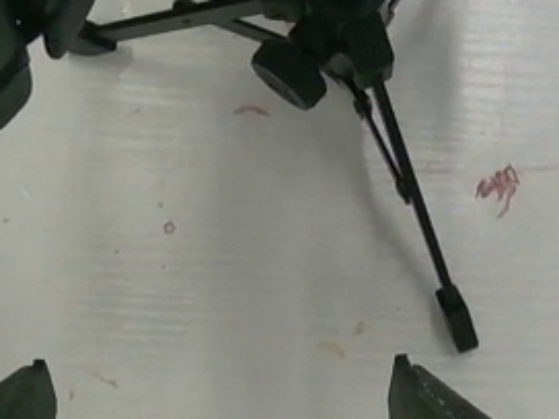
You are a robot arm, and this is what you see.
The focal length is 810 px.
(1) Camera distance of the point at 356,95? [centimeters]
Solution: Somewhere near 28.8 centimeters.
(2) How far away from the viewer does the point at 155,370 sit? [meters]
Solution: Maybe 0.288 meters.
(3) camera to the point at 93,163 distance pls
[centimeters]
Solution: 30.0 centimeters or so.
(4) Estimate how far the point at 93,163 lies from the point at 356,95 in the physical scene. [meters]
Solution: Approximately 0.099 meters.
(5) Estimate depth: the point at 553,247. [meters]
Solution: Roughly 0.282 meters from the viewpoint.
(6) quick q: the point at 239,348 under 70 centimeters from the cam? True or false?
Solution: True.
